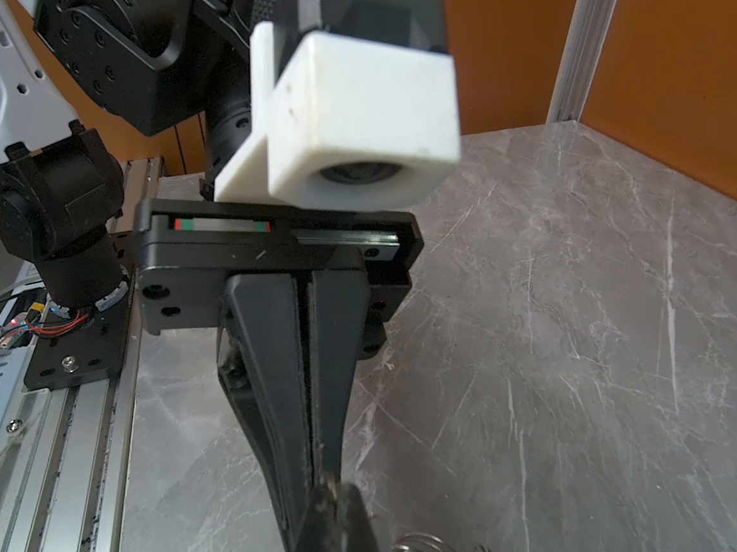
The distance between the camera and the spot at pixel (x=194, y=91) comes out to 7.7 inches.
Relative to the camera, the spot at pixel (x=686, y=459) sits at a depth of 12.0 inches.
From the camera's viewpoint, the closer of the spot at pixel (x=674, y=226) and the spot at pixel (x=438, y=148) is the spot at pixel (x=438, y=148).
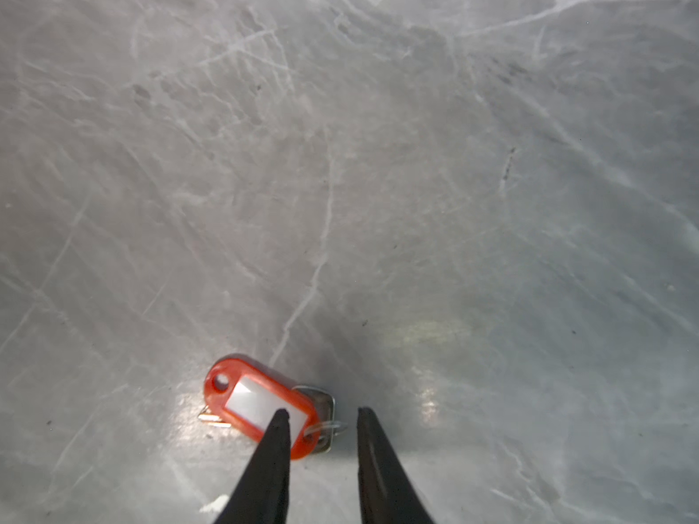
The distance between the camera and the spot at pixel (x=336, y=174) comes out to 4.7 inches.
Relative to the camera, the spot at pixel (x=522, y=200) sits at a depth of 5.0 inches.
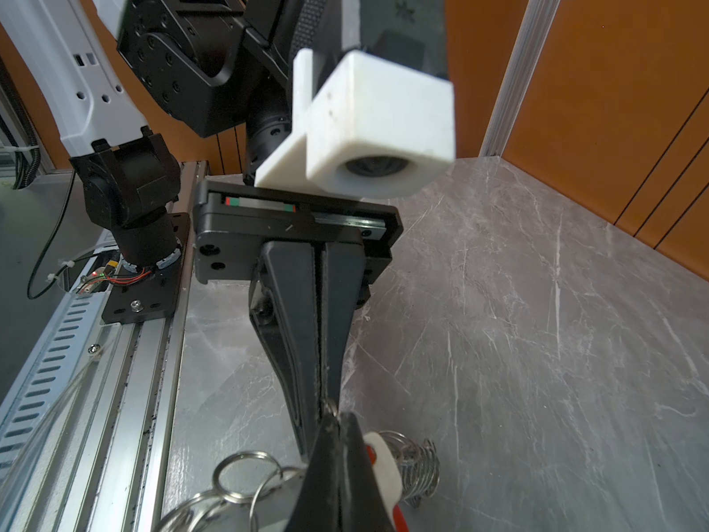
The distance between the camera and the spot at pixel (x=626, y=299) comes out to 16.3 inches.
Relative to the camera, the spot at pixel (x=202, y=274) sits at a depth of 5.7 inches.
